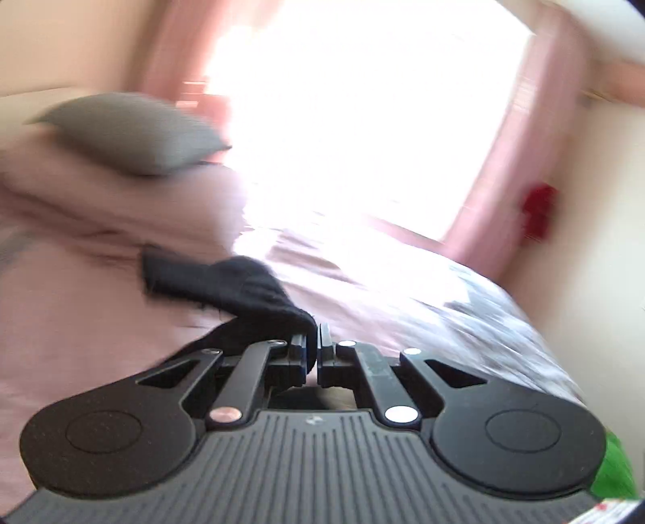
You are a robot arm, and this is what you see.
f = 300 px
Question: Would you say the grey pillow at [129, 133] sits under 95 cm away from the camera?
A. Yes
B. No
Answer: A

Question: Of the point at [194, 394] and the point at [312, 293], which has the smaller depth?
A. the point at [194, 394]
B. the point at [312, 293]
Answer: A

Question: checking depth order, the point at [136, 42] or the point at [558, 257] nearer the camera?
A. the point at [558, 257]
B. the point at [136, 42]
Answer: B

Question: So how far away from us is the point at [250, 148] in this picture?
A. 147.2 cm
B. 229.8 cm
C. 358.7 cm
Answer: A

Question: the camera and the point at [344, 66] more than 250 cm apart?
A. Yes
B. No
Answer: B

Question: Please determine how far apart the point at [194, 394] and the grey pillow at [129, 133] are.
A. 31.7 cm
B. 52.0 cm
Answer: B

